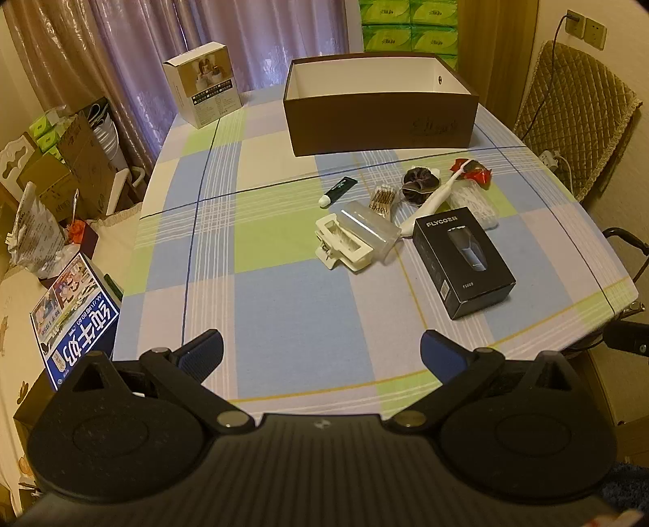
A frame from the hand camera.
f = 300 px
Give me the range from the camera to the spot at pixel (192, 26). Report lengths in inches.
24.4 inches
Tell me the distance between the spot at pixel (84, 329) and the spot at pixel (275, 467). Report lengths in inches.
23.6 inches
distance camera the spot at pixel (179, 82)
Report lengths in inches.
22.2 inches
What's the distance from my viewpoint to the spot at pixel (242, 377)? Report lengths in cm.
32.1 centimeters
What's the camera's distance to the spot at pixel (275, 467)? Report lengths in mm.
45 millimeters
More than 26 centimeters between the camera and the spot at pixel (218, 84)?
yes
